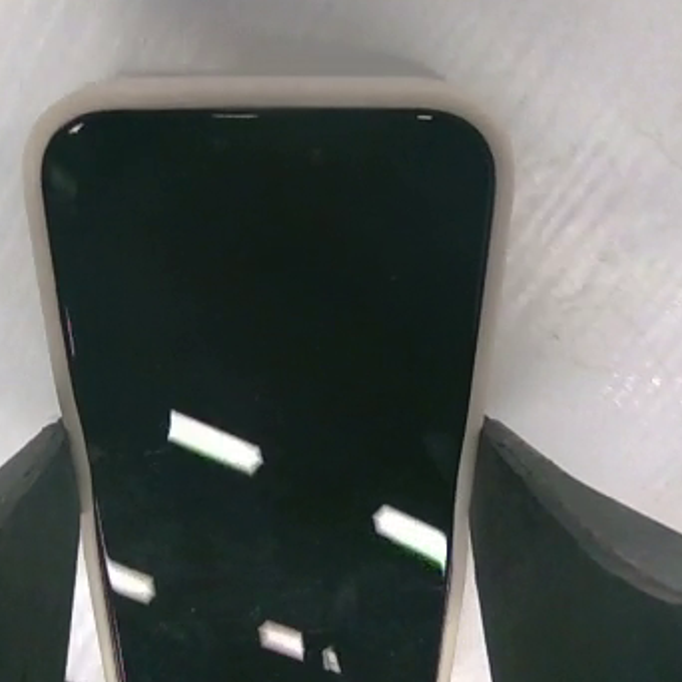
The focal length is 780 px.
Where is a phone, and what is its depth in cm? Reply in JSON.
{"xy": [272, 252], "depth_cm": 13.4}
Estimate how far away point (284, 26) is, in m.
0.136
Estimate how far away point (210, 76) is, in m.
0.131
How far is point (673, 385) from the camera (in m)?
0.156
